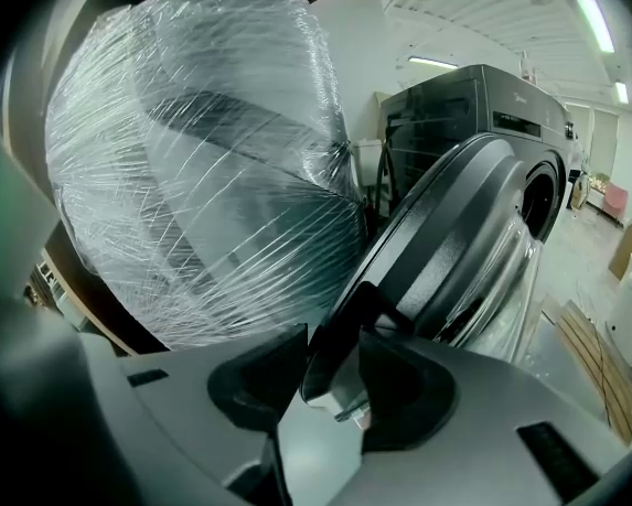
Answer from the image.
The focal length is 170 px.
**Question:** From where this photo was taken, how far away is the point at (226, 111)? No need to be exact. Tell me briefly.
**Answer:** The point at (226, 111) sits about 15 centimeters away.

**Question:** Would you say the point at (265, 308) sits under 50 centimeters away from the camera?
**Answer:** yes

**Question:** Camera-to-point at (334, 257) range? No need to be exact. Tell me briefly.
**Answer:** 29 centimeters from the camera.

**Question:** What's the 3D distance the point at (204, 299) to the point at (249, 173)? No need to be exact. Tell me briefly.
**Answer:** Close to 22 centimeters.

**Question:** Okay, the point at (228, 215) versus the point at (204, 299): which one's closer to the camera? Tell me briefly.
**Answer:** It looks like the point at (228, 215) is nearer.

**Question:** What's the distance from my viewpoint to the point at (249, 173)? No need to be exact. Tell me briefly.
**Answer:** About 19 centimeters from the camera.

**Question:** Is the point at (364, 167) more than 270 centimeters from where the picture was taken?
**Answer:** no

